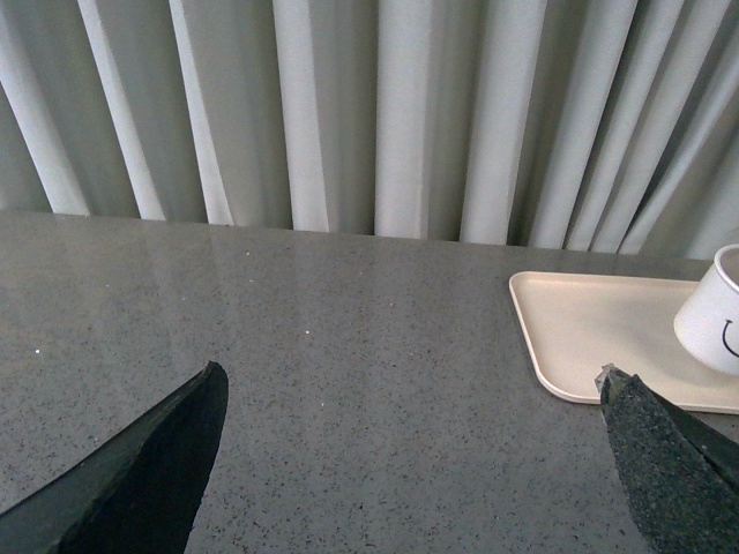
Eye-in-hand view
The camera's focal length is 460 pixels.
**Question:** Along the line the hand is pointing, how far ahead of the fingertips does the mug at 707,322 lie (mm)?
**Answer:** approximately 239 millimetres

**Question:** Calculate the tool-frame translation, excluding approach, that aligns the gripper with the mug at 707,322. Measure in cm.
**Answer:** 27.7 centimetres to the right, then 15.2 centimetres down

